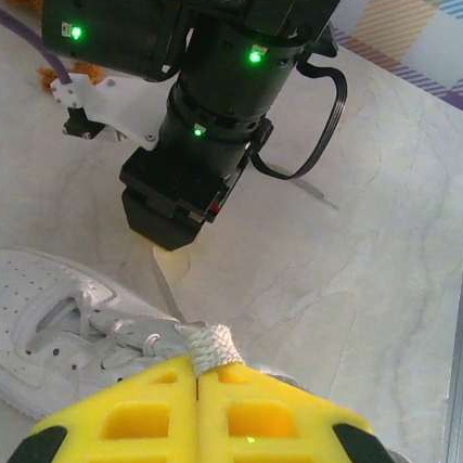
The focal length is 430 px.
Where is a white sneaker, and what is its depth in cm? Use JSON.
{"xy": [42, 326], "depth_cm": 22.9}
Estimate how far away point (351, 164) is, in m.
0.472
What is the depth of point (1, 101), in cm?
40.1
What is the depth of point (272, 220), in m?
0.399
